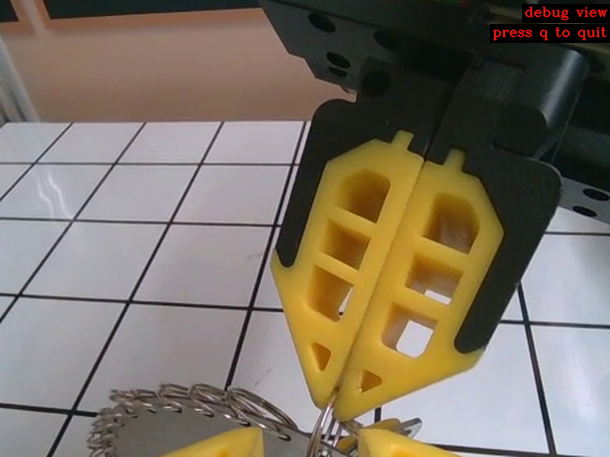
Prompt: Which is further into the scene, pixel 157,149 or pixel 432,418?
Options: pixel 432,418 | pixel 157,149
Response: pixel 157,149

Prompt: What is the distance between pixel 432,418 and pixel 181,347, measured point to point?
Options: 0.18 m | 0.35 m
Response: 0.18 m

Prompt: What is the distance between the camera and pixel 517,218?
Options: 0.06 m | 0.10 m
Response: 0.10 m

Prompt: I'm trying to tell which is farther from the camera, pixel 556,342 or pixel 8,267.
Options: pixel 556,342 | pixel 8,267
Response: pixel 8,267

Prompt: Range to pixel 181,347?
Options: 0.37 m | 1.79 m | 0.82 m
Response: 0.37 m

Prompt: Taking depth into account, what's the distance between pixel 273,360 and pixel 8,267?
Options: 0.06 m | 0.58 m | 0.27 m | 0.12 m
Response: 0.27 m

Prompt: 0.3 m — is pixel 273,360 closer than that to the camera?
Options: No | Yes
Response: No

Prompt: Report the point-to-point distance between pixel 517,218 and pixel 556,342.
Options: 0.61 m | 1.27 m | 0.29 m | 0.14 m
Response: 0.29 m

